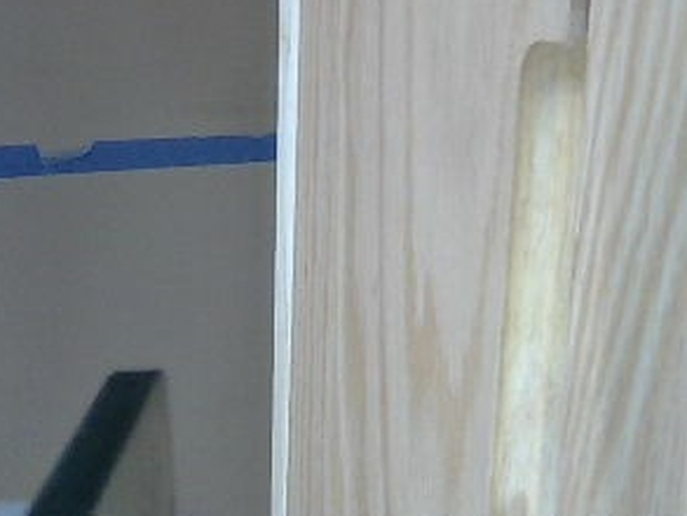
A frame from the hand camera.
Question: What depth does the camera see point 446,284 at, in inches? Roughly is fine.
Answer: 11 inches

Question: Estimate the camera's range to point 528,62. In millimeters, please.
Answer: 230 millimeters

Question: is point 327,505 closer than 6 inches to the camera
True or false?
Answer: False

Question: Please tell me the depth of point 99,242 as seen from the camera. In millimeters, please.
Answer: 355 millimeters

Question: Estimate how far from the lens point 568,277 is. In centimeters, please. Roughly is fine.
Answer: 23 centimeters

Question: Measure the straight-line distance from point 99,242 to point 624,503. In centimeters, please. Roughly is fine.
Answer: 20 centimeters

